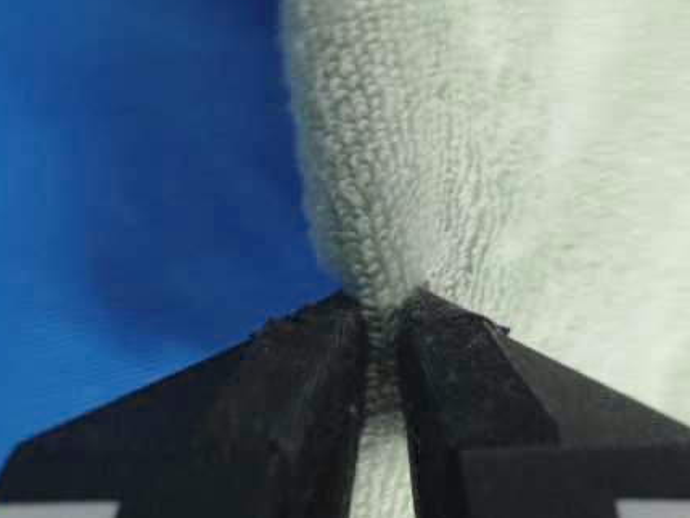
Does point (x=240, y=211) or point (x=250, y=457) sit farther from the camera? Point (x=240, y=211)
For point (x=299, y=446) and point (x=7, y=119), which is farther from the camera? Point (x=7, y=119)
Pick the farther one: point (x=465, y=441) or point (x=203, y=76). Point (x=203, y=76)
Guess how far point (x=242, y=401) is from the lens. Roughly 10.4 centimetres
